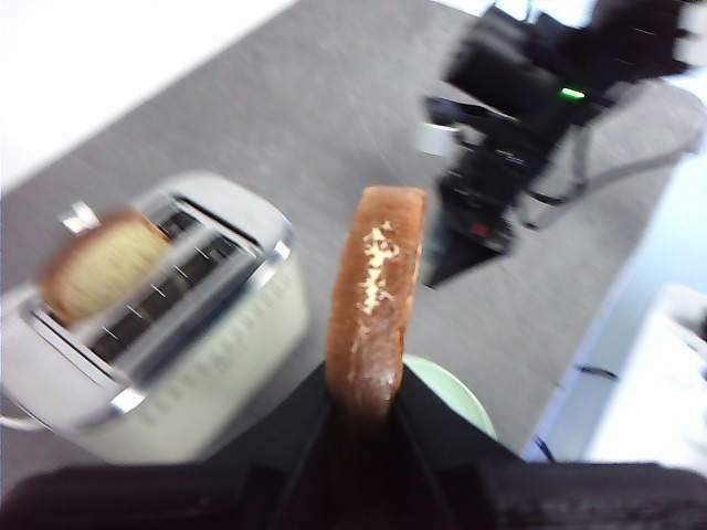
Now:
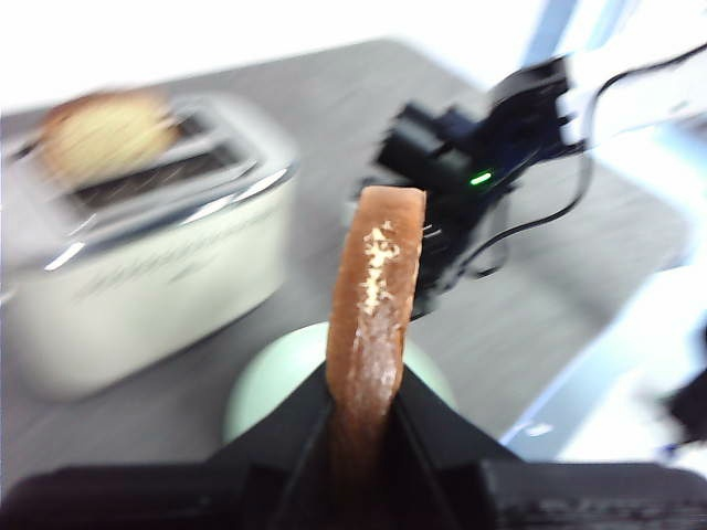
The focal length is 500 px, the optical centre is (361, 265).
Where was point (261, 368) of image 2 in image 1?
hidden
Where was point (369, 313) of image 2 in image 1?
moved
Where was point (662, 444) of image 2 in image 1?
[700, 374]
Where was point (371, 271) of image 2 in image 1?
moved
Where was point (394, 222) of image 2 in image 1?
moved
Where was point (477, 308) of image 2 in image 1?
[500, 283]
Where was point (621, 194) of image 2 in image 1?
hidden
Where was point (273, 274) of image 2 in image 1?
[302, 319]
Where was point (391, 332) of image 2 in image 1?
moved
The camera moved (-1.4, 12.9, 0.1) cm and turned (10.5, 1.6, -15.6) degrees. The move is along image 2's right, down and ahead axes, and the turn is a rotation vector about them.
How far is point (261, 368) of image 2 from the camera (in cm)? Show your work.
Match in image 1: hidden, so can't triangulate
Depth by eye ~ 49.8 cm
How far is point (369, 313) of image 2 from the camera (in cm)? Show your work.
Match in image 1: it moved, so can't triangulate
Depth by eye ~ 9.7 cm
